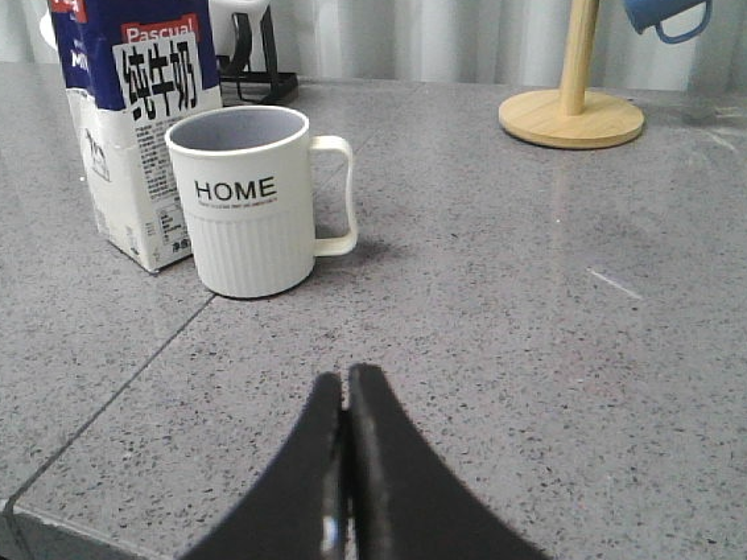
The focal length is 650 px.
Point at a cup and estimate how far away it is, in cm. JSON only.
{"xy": [240, 159], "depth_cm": 34.6}
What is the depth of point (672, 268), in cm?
39.5
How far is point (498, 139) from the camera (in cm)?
59.8
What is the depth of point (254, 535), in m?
0.067
